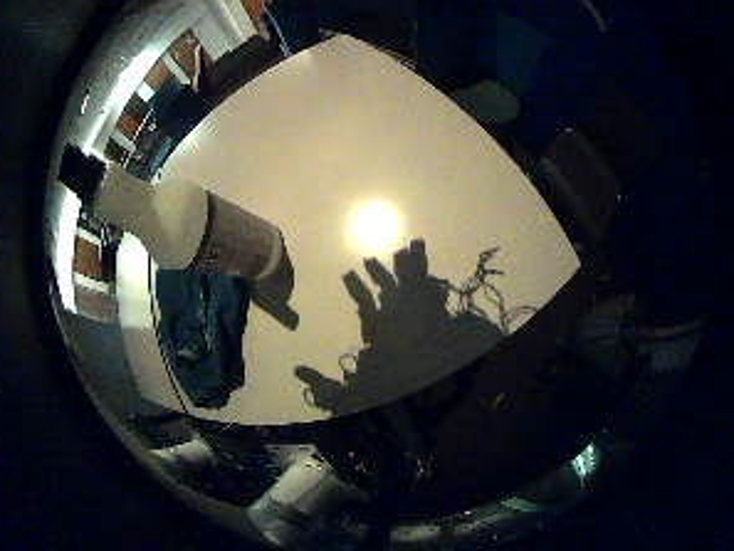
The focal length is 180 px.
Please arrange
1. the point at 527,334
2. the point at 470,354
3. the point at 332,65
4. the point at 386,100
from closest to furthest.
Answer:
the point at 470,354
the point at 386,100
the point at 332,65
the point at 527,334

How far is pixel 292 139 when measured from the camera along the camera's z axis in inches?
9.51

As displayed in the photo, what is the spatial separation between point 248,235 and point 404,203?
17.3 cm

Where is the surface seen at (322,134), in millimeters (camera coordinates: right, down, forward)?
(-75, -212, 230)

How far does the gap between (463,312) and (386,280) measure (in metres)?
0.088

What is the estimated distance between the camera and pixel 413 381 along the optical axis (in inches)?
7.53

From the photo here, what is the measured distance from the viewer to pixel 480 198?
0.593ft

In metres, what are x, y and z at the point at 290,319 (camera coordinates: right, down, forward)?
(-0.092, 0.057, 0.222)

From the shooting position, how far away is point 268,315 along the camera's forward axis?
23.0cm

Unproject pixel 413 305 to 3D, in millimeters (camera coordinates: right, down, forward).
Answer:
(48, 32, 194)

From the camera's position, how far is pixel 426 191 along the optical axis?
19.5 cm

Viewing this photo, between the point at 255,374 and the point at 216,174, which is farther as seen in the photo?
the point at 216,174

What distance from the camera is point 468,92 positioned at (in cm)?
55.0

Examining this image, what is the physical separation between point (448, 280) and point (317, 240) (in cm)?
15.6

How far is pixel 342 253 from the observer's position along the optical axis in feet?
0.696

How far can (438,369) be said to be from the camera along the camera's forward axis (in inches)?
7.35

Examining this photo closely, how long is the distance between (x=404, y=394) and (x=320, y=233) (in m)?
0.208

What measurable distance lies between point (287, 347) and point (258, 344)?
0.050 meters

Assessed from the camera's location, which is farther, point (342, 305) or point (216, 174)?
point (216, 174)

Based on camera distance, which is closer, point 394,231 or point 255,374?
point 394,231

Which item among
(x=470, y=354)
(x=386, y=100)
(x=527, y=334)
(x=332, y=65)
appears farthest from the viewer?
(x=527, y=334)

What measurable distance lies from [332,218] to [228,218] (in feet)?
0.380

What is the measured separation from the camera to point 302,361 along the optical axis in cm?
21.7
